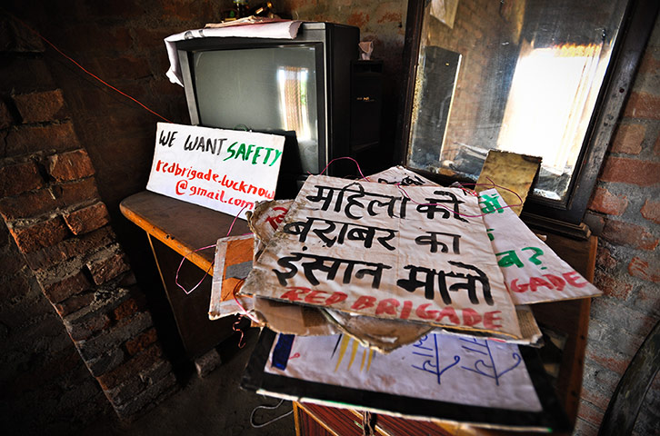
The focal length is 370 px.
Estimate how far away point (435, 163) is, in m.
1.184
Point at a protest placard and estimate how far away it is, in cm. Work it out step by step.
Location: (388, 255)
Opposite edges: (274, 236), (500, 274)
Apparent size = √((500 − 274)² + (274 − 236)²) = 229 px
Actual size ≈ 46.5 cm
Distance = focal length × actual size ÷ apparent size = 370 × 46.5 ÷ 229 = 75.1 cm
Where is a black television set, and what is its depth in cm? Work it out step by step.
Location: (278, 92)
Opposite edges: (178, 55), (349, 119)
Apparent size = √((349 − 178)² + (119 − 55)²) = 183 px
Actual size ≈ 55.2 cm
Distance = focal length × actual size ÷ apparent size = 370 × 55.2 ÷ 183 = 111.6 cm
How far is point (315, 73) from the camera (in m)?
1.026
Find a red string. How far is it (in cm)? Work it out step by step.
Location: (88, 72)
Opposite edges: (12, 15), (170, 121)
Apparent size = √((170 − 12)² + (121 − 15)²) = 190 px
Actual size ≈ 60.3 cm
Distance = focal length × actual size ÷ apparent size = 370 × 60.3 ÷ 190 = 117.4 cm
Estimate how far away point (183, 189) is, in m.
1.253
